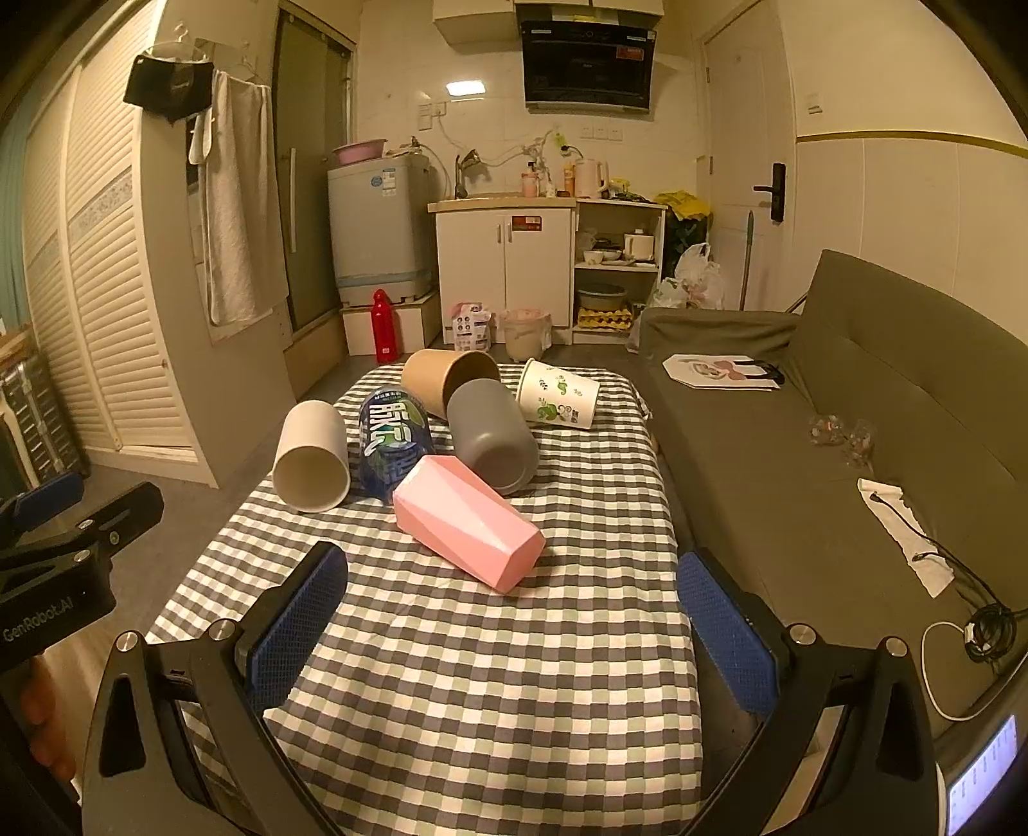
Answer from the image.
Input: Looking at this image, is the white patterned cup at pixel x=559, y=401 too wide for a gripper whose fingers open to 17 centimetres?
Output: No
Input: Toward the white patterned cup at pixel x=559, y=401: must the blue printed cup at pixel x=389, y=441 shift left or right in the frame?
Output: right
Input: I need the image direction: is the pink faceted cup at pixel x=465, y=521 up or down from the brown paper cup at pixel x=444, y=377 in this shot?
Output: down
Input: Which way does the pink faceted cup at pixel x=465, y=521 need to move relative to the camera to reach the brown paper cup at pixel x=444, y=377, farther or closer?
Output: farther
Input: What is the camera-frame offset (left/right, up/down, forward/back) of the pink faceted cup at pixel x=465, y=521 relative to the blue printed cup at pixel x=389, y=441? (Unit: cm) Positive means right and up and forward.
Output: +6.8, -5.0, -5.6
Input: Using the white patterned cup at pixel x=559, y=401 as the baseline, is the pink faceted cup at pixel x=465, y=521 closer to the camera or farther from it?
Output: closer
